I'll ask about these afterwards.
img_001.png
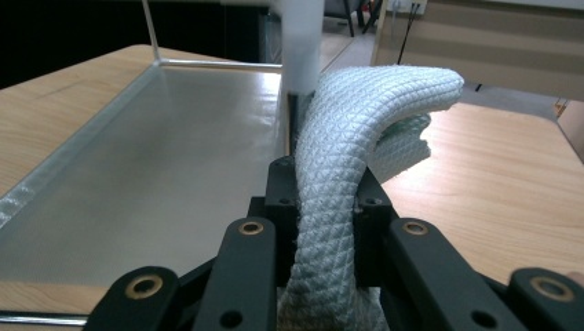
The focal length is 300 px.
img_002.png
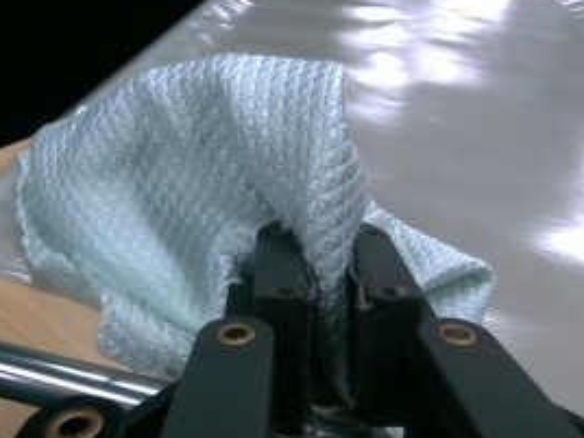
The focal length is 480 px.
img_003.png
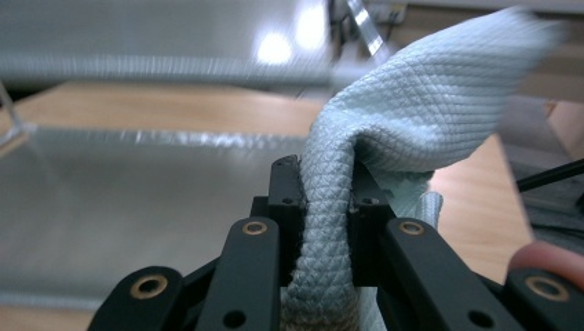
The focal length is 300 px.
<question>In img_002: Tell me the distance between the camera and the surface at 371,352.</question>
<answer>7.5 cm</answer>
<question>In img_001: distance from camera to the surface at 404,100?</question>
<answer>9.9 cm</answer>
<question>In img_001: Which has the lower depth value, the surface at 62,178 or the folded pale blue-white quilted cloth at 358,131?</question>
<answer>the folded pale blue-white quilted cloth at 358,131</answer>
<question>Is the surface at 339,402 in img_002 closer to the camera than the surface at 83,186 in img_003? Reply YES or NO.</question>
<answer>YES</answer>
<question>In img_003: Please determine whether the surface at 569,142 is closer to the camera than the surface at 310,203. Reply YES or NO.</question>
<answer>NO</answer>
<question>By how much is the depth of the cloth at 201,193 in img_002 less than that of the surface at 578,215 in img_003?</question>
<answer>109.7 cm</answer>
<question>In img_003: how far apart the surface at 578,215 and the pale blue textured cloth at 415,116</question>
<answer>158.3 cm</answer>
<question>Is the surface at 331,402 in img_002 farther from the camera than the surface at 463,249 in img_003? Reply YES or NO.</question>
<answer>NO</answer>
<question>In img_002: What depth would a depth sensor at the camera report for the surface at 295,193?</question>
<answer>8.8 cm</answer>
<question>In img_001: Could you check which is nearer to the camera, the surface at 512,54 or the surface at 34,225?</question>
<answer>the surface at 34,225</answer>
